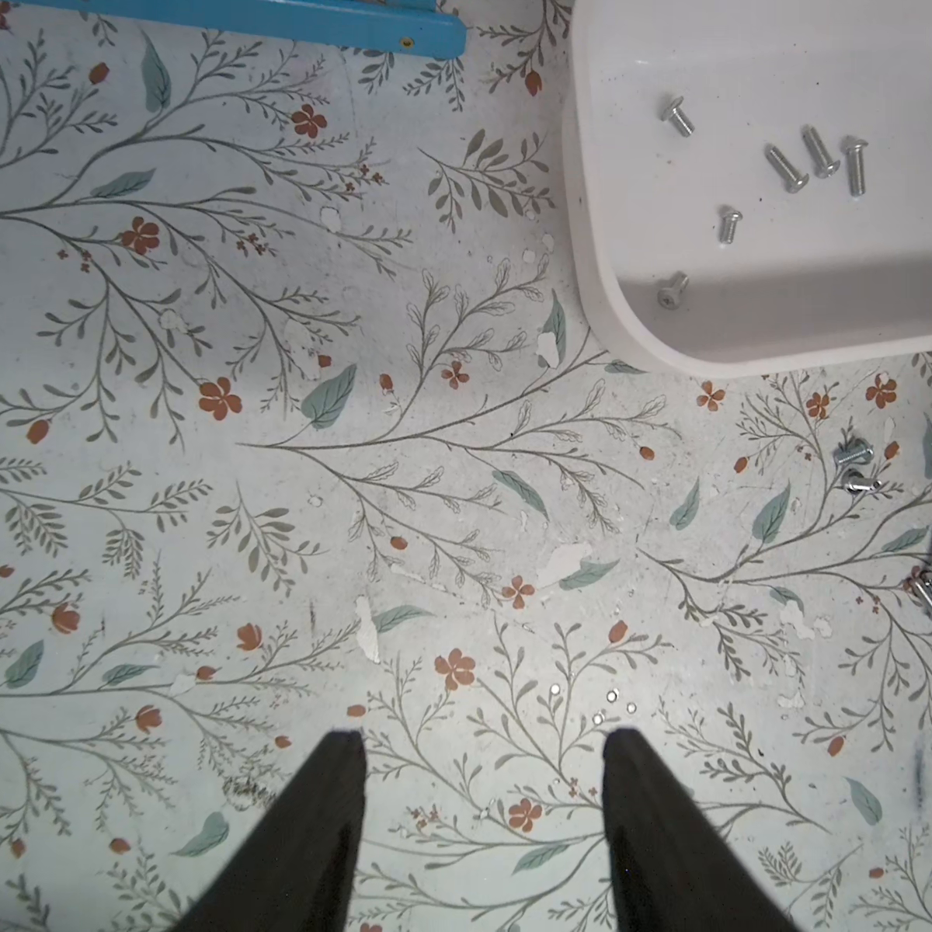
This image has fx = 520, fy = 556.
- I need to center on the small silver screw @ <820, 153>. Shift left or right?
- Looks like right.
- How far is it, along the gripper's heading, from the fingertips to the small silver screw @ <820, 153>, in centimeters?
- That'd be 22.8 centimeters.
